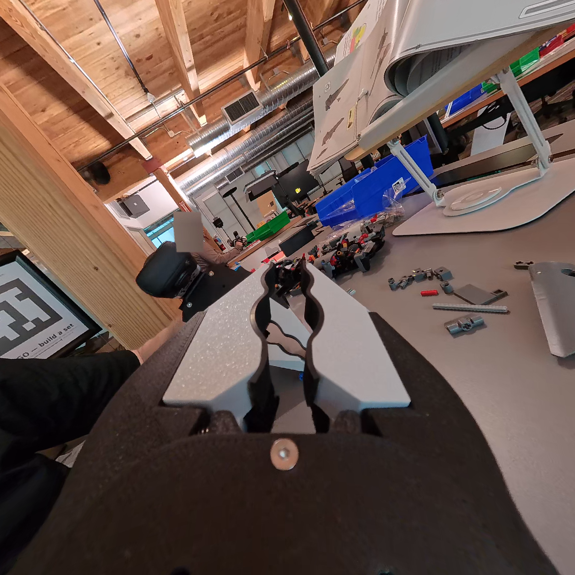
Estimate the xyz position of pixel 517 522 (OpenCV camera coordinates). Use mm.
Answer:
(42, 43, 44)

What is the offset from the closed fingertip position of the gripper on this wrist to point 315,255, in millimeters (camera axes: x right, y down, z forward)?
(54, -49, 320)

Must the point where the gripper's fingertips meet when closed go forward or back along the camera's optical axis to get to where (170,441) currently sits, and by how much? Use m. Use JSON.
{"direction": "back", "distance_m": 0.098}

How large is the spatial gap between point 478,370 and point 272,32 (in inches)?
228.30

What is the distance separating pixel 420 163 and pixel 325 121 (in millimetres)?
321

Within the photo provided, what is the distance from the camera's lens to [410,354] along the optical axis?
0.252 ft

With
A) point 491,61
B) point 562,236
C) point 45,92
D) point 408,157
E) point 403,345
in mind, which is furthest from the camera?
point 45,92

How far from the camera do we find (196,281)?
0.857 ft

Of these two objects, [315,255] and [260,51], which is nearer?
[315,255]

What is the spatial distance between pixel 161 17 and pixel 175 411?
14.183 ft

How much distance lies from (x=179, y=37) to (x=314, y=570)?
4.09 m

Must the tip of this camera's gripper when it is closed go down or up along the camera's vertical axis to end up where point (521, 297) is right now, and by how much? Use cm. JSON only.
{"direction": "down", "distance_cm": 2.3}

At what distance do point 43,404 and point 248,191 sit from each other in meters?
1.92

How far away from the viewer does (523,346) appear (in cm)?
15.5

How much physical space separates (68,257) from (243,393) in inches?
32.15

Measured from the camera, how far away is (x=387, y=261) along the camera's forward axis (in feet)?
1.22

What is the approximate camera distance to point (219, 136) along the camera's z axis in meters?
4.44

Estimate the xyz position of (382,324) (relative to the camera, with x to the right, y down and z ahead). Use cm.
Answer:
(3.5, 1.4, 8.8)

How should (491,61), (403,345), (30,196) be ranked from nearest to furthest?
(403,345) → (491,61) → (30,196)

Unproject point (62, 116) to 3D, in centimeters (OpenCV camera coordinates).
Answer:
(-290.9, -221.9, 312.2)

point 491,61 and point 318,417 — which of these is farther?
point 491,61

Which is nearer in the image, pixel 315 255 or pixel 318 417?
pixel 318 417

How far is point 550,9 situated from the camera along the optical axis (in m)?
0.18

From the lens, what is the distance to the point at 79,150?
12.494 ft

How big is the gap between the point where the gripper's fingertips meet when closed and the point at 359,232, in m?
0.44

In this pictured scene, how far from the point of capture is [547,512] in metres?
0.10

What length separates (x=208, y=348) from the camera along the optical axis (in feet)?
0.26
